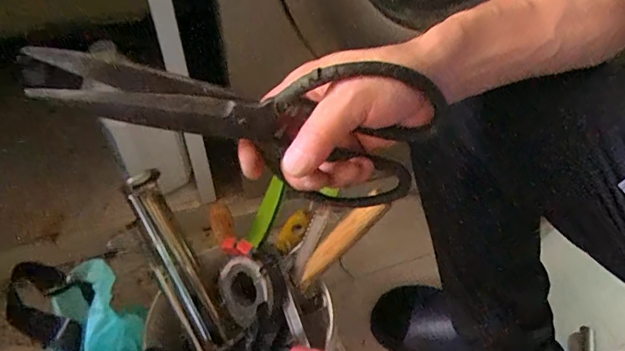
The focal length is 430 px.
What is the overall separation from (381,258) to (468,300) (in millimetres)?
196

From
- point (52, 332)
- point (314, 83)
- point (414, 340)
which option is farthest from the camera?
point (414, 340)

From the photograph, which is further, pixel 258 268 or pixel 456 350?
pixel 456 350

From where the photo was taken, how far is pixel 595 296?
0.695 metres

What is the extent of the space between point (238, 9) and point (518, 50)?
9.17 inches

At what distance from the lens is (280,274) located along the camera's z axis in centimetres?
52.4

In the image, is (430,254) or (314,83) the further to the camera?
(430,254)

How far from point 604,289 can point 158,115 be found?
2.416ft

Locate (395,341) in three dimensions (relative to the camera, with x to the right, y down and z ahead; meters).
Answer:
(0.123, 0.245, 0.640)

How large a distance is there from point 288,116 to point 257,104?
2.2 cm

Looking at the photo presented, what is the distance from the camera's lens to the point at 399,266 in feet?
2.489

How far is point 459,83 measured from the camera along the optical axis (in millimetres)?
308

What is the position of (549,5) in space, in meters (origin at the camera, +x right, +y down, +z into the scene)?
(0.183, -0.131, 0.333)

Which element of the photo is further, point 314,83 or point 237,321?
point 237,321

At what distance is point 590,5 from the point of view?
338mm

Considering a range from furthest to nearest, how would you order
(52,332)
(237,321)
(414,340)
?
(414,340) → (237,321) → (52,332)

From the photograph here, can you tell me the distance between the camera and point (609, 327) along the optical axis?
68.3 cm

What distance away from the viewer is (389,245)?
0.754 meters

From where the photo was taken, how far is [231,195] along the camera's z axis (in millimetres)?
744

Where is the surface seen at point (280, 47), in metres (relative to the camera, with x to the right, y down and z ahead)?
(-0.039, -0.155, 0.526)

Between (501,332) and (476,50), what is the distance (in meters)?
0.419

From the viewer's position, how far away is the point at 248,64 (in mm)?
496

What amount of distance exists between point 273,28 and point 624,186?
1.265ft
